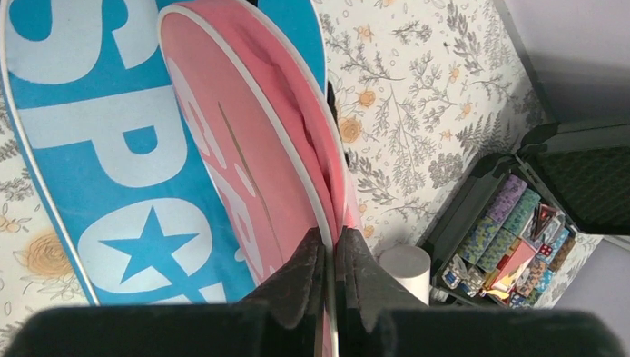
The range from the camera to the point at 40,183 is 0.29 m.
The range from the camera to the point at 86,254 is 0.32 m.
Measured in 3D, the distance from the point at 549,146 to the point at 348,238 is 0.47 m.
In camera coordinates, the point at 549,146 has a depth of 0.48 m.
